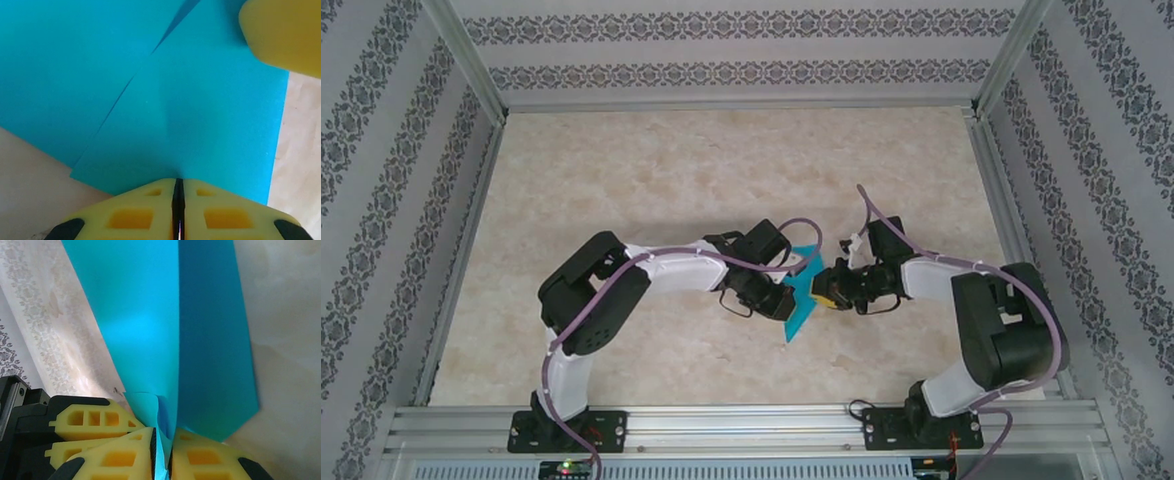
- Work out where to send the fingers, relative to themselves, to reach the blue paper at pixel 97,27.
(A) 2.2 centimetres right; 5.5 centimetres up; 0.4 centimetres forward
(B) 2.2 centimetres right; 5.5 centimetres down; 0.4 centimetres forward
(C) 2.2 centimetres left; 5.5 centimetres down; 0.4 centimetres forward
(D) 2.2 centimetres left; 5.5 centimetres up; 0.4 centimetres forward
- (D) 2.2 centimetres left; 5.5 centimetres up; 0.4 centimetres forward
